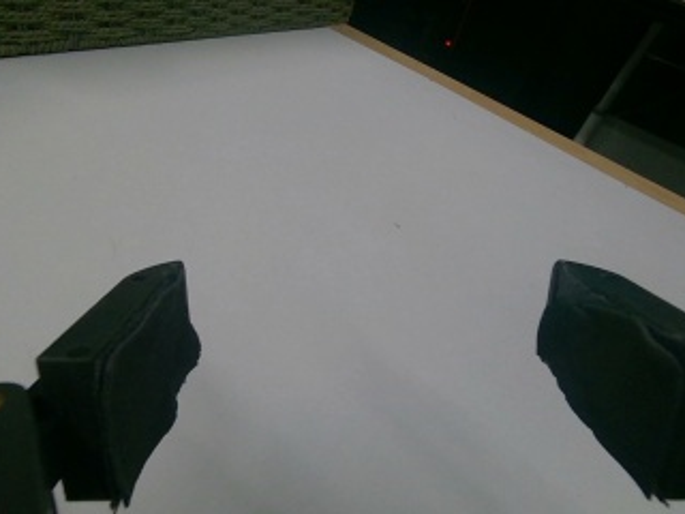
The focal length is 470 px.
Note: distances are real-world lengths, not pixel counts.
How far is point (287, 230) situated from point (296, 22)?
326 mm

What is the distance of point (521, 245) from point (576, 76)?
1510 millimetres

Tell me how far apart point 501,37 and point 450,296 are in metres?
1.733

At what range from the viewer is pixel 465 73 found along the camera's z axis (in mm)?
1818

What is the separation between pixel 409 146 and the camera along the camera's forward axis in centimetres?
34.1

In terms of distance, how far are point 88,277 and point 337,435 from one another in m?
0.115

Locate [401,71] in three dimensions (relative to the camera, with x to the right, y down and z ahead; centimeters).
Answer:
(5.7, -18.2, 45.9)

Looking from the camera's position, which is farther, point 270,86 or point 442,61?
point 442,61

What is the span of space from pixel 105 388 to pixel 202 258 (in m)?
0.149

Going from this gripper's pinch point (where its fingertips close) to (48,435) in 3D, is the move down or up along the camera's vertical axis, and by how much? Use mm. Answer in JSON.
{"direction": "down", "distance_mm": 18}

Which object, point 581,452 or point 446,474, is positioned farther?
point 581,452

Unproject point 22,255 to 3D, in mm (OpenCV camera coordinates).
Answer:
(-128, 0, 180)

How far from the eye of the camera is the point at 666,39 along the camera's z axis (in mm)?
1338

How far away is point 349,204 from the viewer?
26.6 cm

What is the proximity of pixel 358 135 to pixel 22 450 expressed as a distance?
1.000 feet

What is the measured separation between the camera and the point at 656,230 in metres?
0.342

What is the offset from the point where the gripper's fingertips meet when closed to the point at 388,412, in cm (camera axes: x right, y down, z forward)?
(1.3, 5.1, 6.1)

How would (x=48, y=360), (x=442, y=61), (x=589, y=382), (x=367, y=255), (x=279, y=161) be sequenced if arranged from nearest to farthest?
(x=48, y=360), (x=589, y=382), (x=367, y=255), (x=279, y=161), (x=442, y=61)

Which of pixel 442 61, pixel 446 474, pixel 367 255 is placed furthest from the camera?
pixel 442 61

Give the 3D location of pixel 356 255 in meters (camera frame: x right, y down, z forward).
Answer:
(0.007, -0.001, 0.234)

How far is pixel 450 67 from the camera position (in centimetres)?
185.5

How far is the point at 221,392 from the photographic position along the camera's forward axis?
0.528 feet

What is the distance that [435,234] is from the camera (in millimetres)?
267

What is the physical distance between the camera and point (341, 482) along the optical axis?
0.490 feet

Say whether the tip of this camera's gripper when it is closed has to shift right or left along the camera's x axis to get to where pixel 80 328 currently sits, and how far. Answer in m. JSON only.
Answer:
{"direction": "left", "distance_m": 0.044}

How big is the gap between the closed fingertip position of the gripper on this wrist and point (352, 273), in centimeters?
11.1

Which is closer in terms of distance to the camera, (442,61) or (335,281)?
(335,281)
